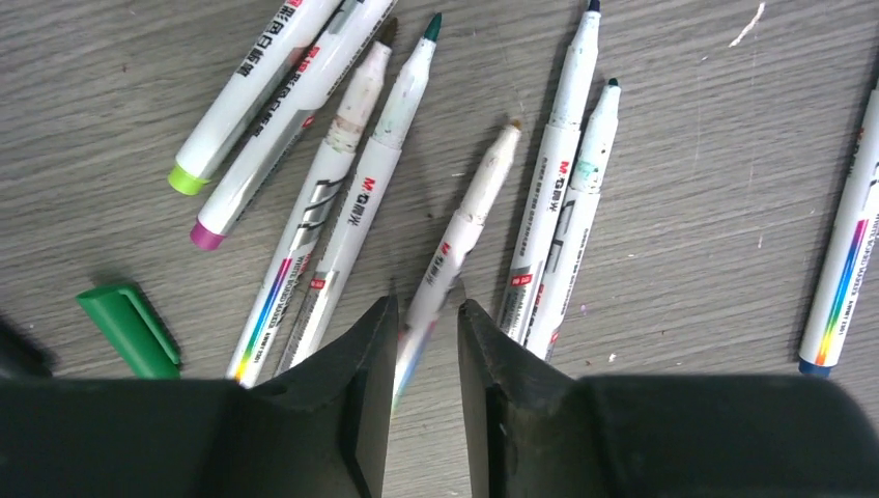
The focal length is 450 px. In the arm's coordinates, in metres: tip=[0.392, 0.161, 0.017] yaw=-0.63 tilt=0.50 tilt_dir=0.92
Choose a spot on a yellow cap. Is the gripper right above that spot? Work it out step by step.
Yellow cap: at (185, 182)
Spot straight below the gripper: (425, 309)
Gap right in the image ≈ -0.067 m
Gap up in the image ≈ 0.045 m
Image right, in the arm's axes = (cos(yaw), sin(yaw)) = (cos(-0.63), sin(-0.63)) = (0.808, -0.589)
Image up, in the arm's axes = (-sin(yaw), cos(yaw)) = (0.589, 0.808)
Move = gap right × image right + gap up × image up = -0.067 × (0.808, -0.589) + 0.045 × (0.589, 0.808) = (-0.028, 0.076) m
New position = tip + move = (0.392, 0.161) + (-0.028, 0.076) = (0.364, 0.237) m
Distance to move = √((-0.028)² + 0.076²) = 0.081 m
Lined up (within 0.02 m)? 0.081 ≥ 0.02, so no
